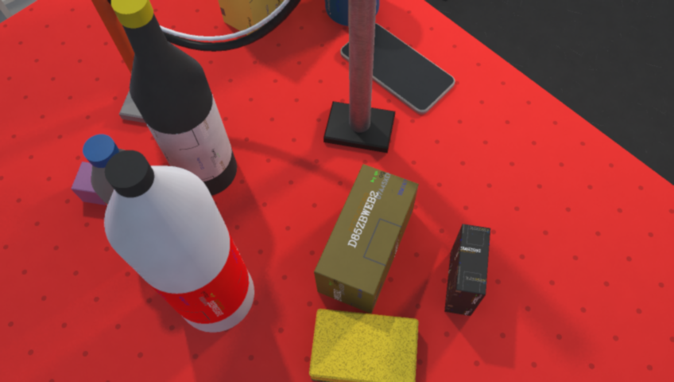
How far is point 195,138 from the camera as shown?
0.641 meters

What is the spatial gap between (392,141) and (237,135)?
0.203 meters

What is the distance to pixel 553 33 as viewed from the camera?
199.8cm

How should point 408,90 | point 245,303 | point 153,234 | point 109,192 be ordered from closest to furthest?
point 153,234 → point 109,192 → point 245,303 → point 408,90

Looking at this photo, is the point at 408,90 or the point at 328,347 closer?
the point at 328,347

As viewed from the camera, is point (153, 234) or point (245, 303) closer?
point (153, 234)

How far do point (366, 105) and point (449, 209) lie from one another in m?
0.162

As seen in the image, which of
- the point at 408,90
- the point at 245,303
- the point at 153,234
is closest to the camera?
the point at 153,234

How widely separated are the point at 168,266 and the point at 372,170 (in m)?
0.278

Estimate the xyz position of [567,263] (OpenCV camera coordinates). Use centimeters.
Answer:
(27.0, 8.5, 70.9)

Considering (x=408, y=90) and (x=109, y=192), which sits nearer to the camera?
(x=109, y=192)

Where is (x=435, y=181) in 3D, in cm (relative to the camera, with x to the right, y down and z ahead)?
(12.3, -1.2, 75.9)

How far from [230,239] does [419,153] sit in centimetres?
30.4

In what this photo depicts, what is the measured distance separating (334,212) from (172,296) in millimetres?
250

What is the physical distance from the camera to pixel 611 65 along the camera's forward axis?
1.937 meters

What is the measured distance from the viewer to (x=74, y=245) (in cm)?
73.3

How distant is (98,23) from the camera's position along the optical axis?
88.3 cm

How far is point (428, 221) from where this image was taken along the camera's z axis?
73.6 centimetres

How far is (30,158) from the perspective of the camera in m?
0.787

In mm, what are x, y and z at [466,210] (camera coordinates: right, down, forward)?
(159, 24, 741)

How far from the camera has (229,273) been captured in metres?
0.576

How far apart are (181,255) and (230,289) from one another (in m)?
0.135

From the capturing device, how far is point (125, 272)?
71.6 centimetres
